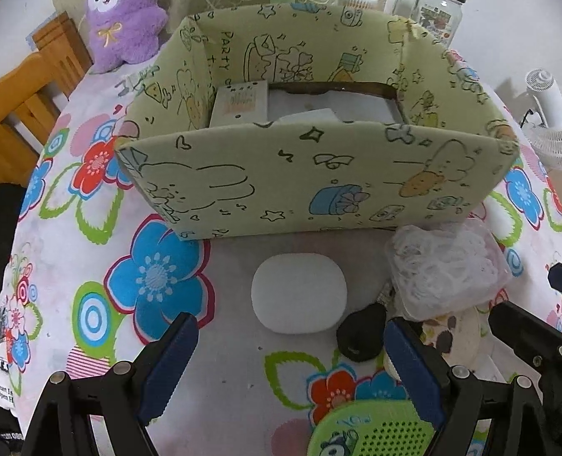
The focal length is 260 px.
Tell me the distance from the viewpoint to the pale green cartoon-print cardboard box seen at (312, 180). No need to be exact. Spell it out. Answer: four inches
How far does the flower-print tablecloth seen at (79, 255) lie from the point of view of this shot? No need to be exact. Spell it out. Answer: six inches
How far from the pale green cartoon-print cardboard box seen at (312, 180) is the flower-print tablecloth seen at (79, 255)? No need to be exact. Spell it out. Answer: eight inches
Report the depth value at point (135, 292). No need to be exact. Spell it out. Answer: six inches
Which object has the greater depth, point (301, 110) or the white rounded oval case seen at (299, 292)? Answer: point (301, 110)
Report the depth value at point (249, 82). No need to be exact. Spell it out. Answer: eight inches
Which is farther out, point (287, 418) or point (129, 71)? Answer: point (129, 71)
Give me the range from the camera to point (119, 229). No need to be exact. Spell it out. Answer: seven inches
